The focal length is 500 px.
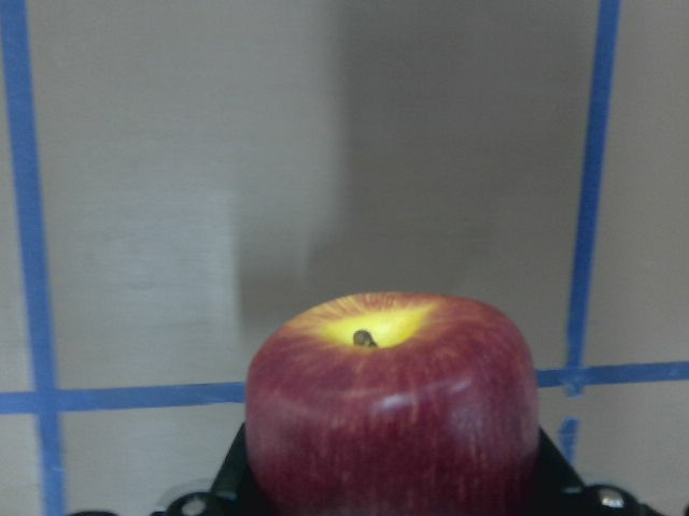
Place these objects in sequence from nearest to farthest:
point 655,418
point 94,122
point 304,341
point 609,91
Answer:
point 304,341 < point 94,122 < point 609,91 < point 655,418

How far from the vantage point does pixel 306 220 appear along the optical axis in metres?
0.211

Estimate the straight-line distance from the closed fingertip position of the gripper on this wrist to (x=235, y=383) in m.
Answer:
0.085

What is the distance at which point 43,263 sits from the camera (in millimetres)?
200

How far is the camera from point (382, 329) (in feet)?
0.470

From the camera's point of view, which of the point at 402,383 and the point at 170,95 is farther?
the point at 170,95

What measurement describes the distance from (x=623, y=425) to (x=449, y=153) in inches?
6.46

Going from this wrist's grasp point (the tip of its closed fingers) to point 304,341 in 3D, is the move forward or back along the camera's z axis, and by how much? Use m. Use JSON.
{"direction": "back", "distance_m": 0.021}

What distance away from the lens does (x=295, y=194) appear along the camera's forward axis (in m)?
0.208

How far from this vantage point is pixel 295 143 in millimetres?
205

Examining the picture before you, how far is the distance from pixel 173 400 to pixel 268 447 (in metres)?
0.108

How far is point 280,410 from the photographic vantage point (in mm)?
125

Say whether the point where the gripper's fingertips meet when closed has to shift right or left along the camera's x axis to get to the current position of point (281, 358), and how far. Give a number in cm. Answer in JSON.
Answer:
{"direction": "left", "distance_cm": 3.0}

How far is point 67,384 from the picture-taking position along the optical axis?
8.25 inches

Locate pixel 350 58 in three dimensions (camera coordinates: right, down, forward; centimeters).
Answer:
(0.1, -8.1, 20.2)

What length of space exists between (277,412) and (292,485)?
17 mm

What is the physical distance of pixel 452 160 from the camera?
215 mm

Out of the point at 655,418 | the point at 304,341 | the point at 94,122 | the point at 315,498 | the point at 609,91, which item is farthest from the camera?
the point at 655,418

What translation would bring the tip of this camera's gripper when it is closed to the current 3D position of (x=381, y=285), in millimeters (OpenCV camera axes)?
(3, -46, 60)

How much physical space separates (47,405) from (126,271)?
0.067m

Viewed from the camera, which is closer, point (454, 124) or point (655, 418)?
point (454, 124)

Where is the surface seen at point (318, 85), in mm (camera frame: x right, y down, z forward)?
(-12, -71, 202)

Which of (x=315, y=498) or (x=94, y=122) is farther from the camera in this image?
(x=94, y=122)

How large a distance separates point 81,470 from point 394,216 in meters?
0.176

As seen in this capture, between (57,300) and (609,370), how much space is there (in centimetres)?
25.2

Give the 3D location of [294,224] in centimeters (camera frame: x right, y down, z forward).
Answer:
(-2.2, -1.5, 21.0)

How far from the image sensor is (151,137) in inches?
7.74
